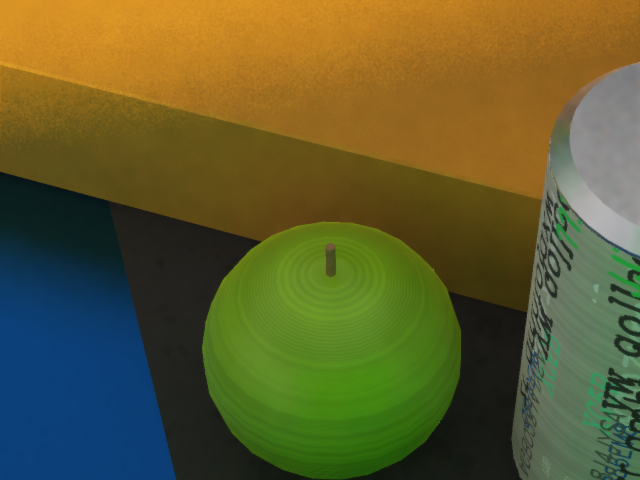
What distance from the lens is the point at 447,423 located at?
0.457 meters

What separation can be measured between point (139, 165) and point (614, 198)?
0.625 ft

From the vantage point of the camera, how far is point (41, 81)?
483 millimetres

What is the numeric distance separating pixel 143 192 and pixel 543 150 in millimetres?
128

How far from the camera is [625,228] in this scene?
34.3cm

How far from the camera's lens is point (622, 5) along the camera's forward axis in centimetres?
49.6

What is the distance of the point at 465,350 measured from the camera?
47.4cm

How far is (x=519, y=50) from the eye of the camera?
48.3 cm

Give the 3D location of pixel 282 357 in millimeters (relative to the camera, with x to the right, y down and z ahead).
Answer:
(-9, 29, 403)

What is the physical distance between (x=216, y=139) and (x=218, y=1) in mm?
51

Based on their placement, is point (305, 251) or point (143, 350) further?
point (143, 350)

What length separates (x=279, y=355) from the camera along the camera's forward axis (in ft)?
1.323

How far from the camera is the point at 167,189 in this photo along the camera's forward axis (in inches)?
19.65

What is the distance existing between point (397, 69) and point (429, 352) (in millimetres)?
104

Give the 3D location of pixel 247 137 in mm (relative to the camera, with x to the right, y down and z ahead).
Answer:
(-21, -30, 468)

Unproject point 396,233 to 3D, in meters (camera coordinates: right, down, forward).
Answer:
(0.023, -0.002, 0.476)

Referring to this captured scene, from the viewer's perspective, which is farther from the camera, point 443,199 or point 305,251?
point 443,199

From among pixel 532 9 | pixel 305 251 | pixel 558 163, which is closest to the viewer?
pixel 558 163

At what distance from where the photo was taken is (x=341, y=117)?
1.528 ft

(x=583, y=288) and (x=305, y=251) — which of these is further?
(x=305, y=251)

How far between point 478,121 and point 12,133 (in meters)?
0.148

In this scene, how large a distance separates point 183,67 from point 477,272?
10.6 centimetres

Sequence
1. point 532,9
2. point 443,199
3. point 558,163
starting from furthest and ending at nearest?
point 532,9, point 443,199, point 558,163
